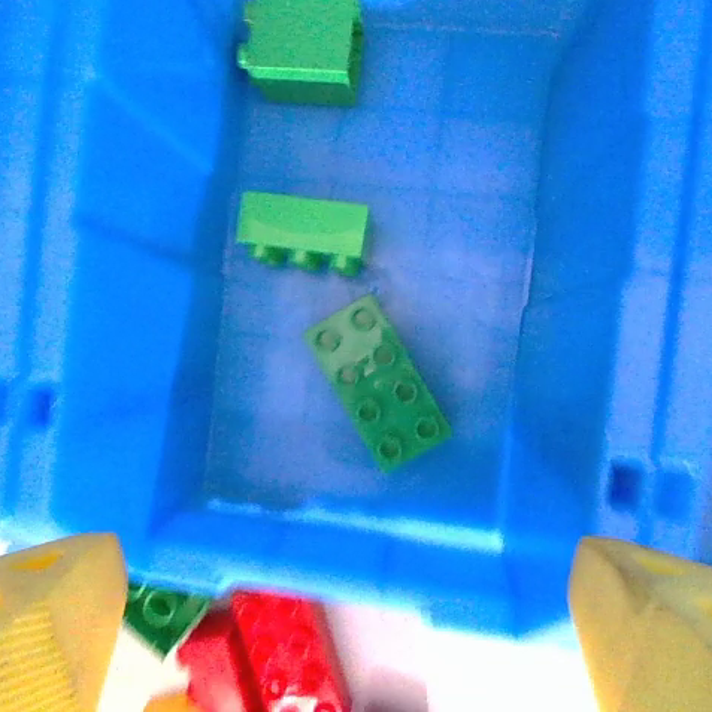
Is the green lego at pixel 311,230 positioned right of where the gripper is? Reply YES or NO. -> NO
The spot occupied by the small green studded plastic brick at pixel 367,367 is where the green lego at pixel 311,230 needs to end up; what move in the camera's left/right, up/down and forward/back directions gets it there? In cm, please. -> right by 2.1 centimeters, down by 5.0 centimeters, forward by 1.1 centimeters
